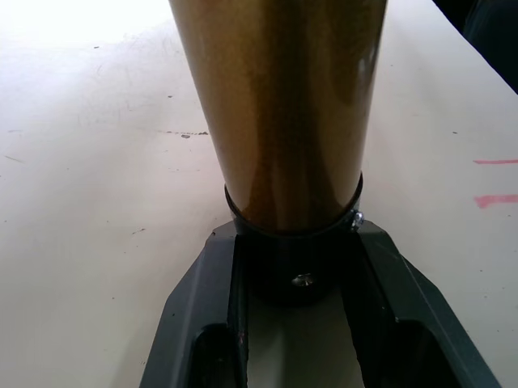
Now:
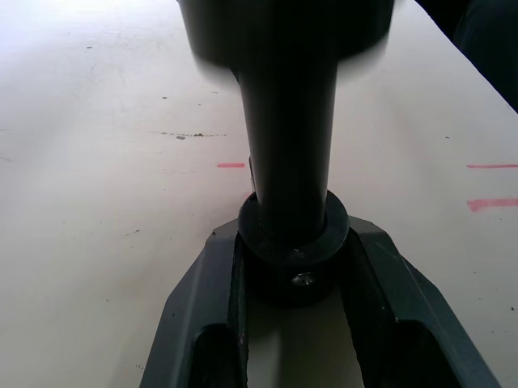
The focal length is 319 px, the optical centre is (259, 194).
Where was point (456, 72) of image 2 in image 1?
[465, 65]
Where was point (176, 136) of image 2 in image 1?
[181, 134]
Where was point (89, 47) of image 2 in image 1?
[96, 47]
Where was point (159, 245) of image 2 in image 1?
[163, 244]
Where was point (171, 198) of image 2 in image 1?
[175, 197]
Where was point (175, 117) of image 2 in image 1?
[180, 116]
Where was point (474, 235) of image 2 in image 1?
[481, 234]
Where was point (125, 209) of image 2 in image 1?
[130, 209]
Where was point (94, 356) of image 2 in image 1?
[99, 354]
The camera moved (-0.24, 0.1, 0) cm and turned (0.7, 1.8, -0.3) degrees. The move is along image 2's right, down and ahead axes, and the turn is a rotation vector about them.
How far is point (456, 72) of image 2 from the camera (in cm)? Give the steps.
Same point in image 1: (465, 65)
Lens distortion: small
Without the rotation = (465, 65) rotated by (-0.7, -1.8, 0.3) degrees = (451, 73)
Disparity in x = 451 - 456 = -5 px, too small to triangulate
Estimated depth ~ 18.9 cm
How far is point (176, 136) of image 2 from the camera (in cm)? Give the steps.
Same point in image 1: (181, 134)
Lens distortion: small
Without the rotation = (181, 134) rotated by (-0.7, -1.8, 0.3) degrees = (171, 137)
Disparity in x = 171 - 176 = -5 px, too small to triangulate
Estimated depth ~ 15.0 cm
